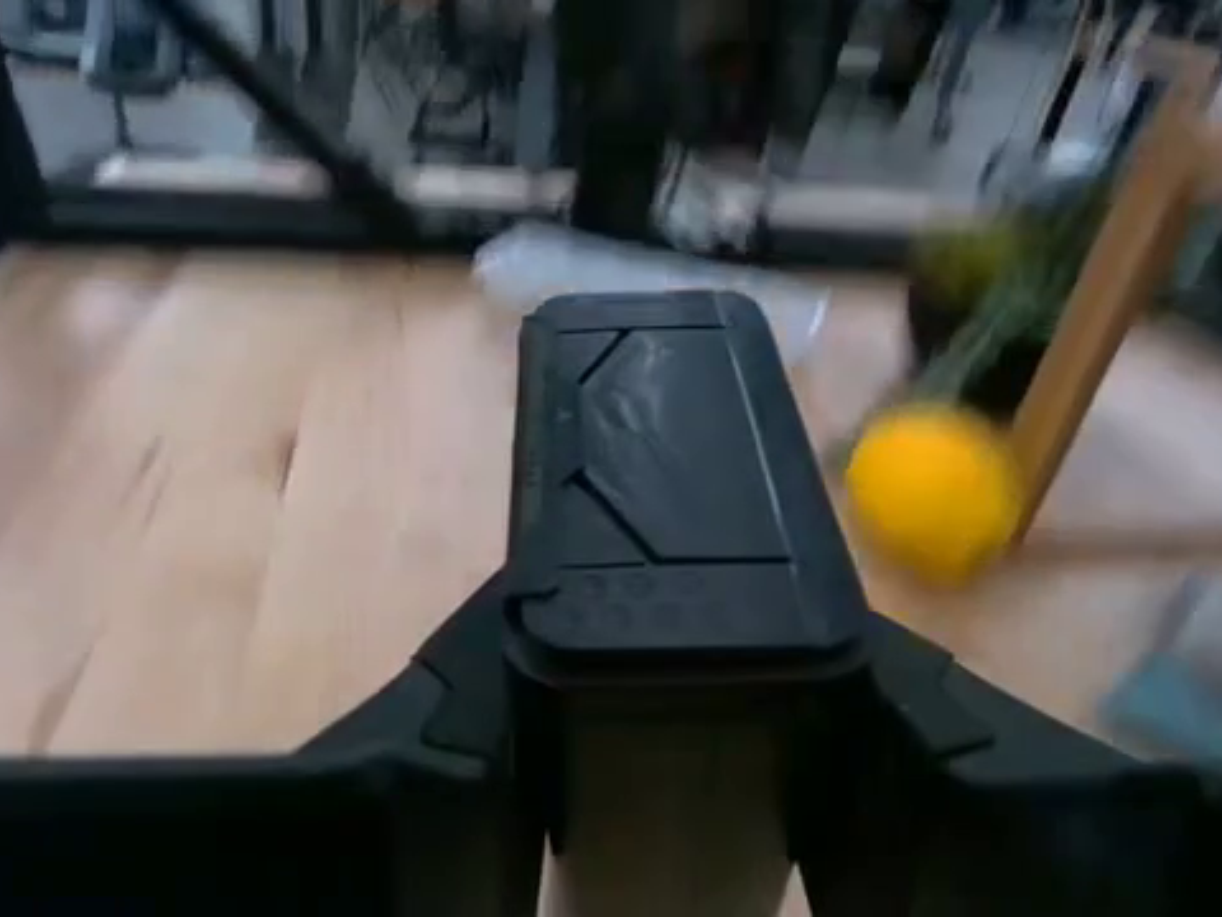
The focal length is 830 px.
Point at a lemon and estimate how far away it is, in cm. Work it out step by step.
Position in the image: (935, 495)
Edges: (861, 441), (1014, 537)
Size in the image = √((1014 - 861)² + (537 - 441)²) = 181 px
Physical size ≈ 6.2 cm
Depth = focal length × physical size / size in the image = 830 × 6.2 / 181 = 28.4 cm
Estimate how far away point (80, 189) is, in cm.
49.7
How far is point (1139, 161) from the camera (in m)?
0.246
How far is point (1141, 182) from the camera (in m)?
0.246
